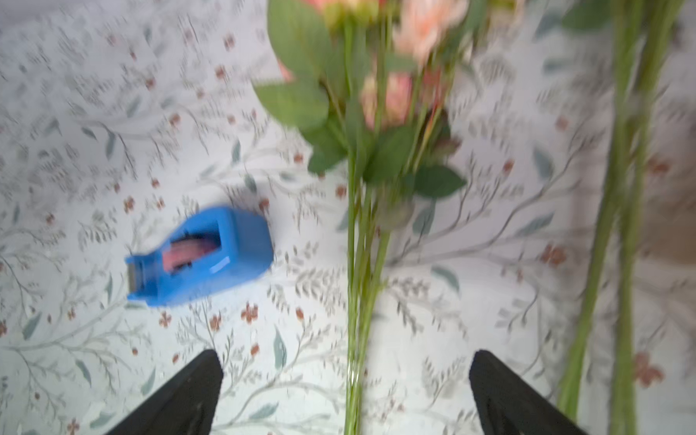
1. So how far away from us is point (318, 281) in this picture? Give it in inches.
8.8
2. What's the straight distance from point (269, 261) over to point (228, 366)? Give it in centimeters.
9.2
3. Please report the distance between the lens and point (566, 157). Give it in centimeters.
19.9
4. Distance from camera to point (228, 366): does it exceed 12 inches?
No.
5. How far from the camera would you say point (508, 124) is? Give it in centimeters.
21.4
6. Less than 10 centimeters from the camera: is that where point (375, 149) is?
No.
